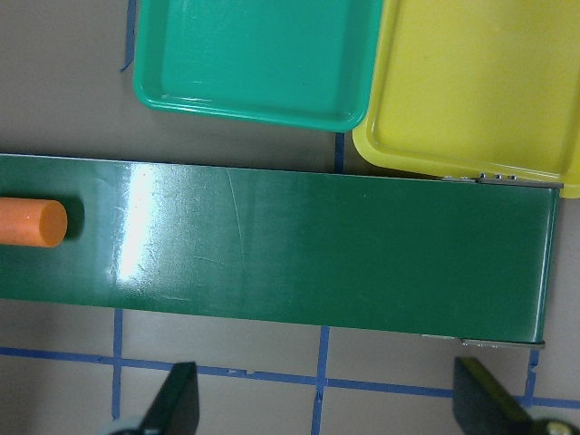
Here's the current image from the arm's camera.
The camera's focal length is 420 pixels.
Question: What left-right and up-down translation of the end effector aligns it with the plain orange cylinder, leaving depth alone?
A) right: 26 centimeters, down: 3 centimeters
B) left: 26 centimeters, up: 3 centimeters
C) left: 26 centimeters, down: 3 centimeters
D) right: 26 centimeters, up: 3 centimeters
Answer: B)

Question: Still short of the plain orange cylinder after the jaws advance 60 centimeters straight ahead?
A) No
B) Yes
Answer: A)

